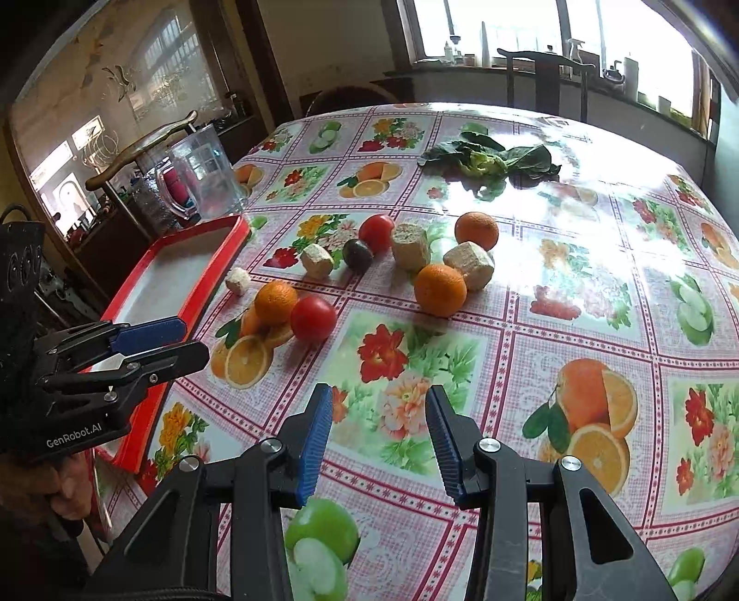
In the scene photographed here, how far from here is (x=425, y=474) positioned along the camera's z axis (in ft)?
0.433

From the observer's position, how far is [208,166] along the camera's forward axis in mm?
304

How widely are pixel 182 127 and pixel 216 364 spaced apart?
3.037ft

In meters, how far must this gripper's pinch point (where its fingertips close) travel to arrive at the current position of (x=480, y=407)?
0.063

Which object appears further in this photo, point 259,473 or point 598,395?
point 598,395

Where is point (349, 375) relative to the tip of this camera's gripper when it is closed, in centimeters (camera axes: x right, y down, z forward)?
(-1.8, -0.1, 4.9)

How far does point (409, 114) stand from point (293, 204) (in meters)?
0.251

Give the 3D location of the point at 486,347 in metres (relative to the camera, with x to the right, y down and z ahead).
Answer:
(0.070, 0.018, 0.171)

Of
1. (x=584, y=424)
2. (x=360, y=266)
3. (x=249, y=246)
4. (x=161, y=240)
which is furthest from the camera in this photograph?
(x=161, y=240)

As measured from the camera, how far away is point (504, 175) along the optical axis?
28.0 cm

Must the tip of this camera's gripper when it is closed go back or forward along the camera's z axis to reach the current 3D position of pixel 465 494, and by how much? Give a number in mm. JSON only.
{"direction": "back", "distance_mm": 66}

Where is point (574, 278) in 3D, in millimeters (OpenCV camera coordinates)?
(159, -32, 187)

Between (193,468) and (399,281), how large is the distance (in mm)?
188

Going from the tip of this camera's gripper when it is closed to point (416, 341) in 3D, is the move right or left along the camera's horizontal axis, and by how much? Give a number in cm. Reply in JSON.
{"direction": "right", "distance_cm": 2.5}

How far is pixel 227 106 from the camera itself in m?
1.074

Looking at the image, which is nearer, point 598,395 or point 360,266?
point 598,395

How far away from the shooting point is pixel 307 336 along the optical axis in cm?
18.8

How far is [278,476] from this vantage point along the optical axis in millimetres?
68

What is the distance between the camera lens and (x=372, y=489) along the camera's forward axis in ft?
0.433

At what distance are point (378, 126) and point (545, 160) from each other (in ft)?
0.881

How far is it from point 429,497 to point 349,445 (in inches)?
2.10

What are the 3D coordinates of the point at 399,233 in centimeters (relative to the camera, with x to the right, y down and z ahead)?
(1.7, -6.3, 20.4)

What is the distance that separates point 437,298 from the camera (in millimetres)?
178

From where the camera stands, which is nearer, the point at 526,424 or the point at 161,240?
the point at 526,424

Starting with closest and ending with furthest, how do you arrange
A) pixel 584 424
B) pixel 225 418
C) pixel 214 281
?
pixel 584 424 < pixel 225 418 < pixel 214 281

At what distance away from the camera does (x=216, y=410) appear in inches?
6.98

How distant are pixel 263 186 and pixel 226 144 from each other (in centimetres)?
115.8
